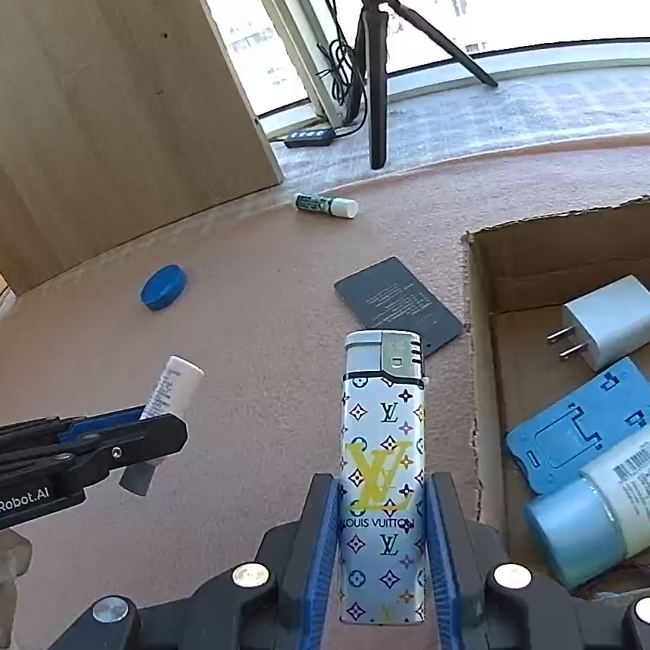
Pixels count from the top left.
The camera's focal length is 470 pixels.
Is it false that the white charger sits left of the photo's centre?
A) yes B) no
A) yes

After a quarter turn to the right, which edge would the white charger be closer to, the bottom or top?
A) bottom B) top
A) bottom

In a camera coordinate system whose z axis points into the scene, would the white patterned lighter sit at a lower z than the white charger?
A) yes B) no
A) yes

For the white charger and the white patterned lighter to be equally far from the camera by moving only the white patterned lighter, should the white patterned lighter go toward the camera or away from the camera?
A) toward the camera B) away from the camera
B) away from the camera

